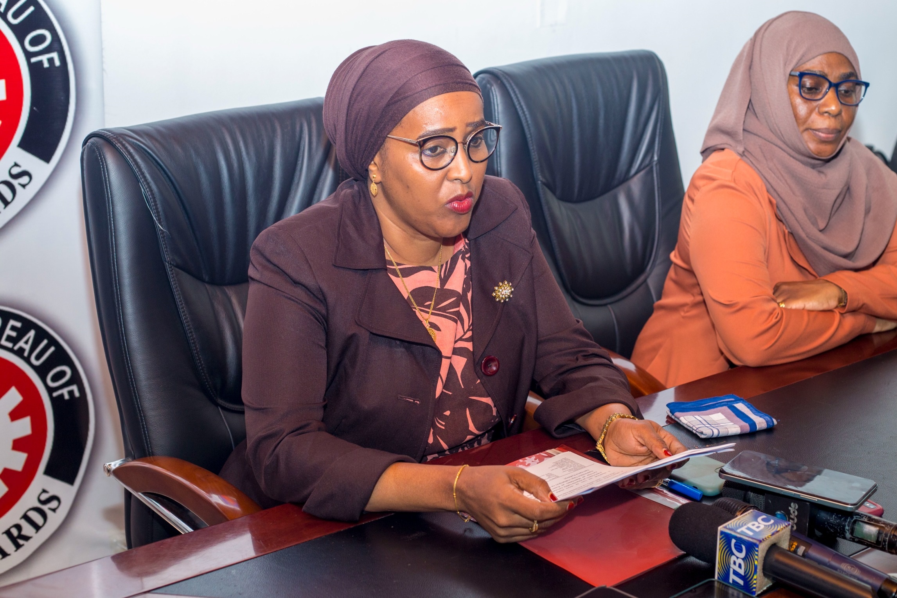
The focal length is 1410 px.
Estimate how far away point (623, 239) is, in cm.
250.7
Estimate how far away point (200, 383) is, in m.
1.942
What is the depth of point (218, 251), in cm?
196.6
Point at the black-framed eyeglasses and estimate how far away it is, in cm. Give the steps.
Pixel: (450, 146)
Opposite edges: (389, 138), (500, 137)
Size in the image = sqrt((500 - 389)^2 + (138 - 137)^2) = 111 px
Actual size: about 14.1 cm
Depth = focal length * actual size / size in the image = 1410 * 14.1 / 111 = 179.1 cm
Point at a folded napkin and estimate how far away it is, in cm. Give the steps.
Pixel: (720, 417)
Opposite edges: (668, 412), (776, 420)
Size in the image = sqrt((776 - 668)^2 + (420 - 412)^2) = 108 px
Actual size: about 14.0 cm
Depth = focal length * actual size / size in the image = 1410 * 14.0 / 108 = 182.8 cm
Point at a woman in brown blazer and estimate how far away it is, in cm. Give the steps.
Pixel: (415, 320)
Opposite edges: (383, 44), (443, 509)
Size in the image = sqrt((443 - 383)^2 + (509 - 44)^2) = 469 px
Actual size: about 60.3 cm
Depth = focal length * actual size / size in the image = 1410 * 60.3 / 469 = 181.3 cm
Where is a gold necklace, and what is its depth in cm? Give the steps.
Pixel: (408, 290)
Opposite edges: (385, 239), (437, 340)
Size in the image = sqrt((437 - 385)^2 + (340 - 239)^2) = 114 px
Actual size: about 15.1 cm
Depth = focal length * actual size / size in the image = 1410 * 15.1 / 114 = 186.8 cm
